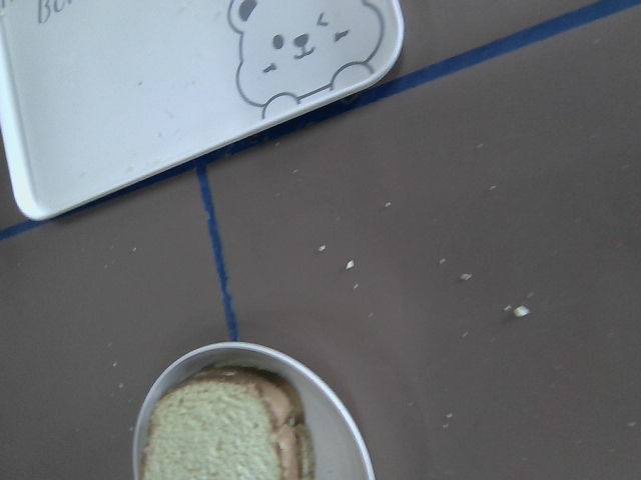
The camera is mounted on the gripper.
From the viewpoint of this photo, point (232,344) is 33.1 cm away.
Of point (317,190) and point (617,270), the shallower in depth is point (617,270).
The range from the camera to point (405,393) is 31.1 cm.
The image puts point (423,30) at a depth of 30.1 cm.
